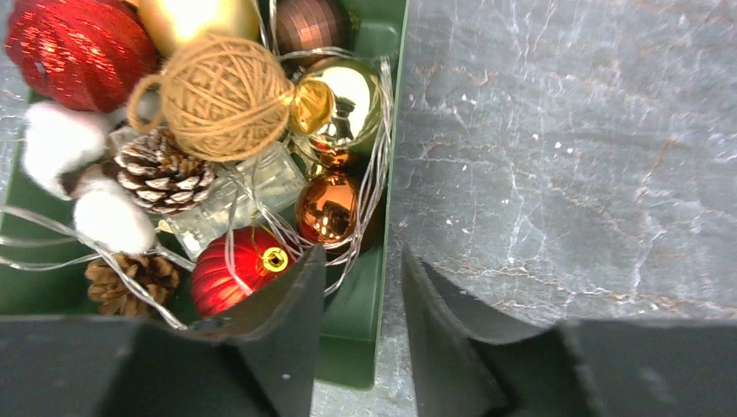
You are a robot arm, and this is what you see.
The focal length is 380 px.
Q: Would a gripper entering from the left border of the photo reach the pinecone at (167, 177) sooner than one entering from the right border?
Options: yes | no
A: yes
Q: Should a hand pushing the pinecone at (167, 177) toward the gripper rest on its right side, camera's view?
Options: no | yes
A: no
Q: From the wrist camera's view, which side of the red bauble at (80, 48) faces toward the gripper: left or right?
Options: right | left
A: right
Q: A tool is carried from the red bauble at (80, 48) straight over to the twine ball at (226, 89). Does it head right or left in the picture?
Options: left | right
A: right
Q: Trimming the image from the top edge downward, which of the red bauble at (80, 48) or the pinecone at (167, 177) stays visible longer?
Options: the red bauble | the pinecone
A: the pinecone
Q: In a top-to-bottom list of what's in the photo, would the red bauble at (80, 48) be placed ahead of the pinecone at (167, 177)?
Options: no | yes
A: yes
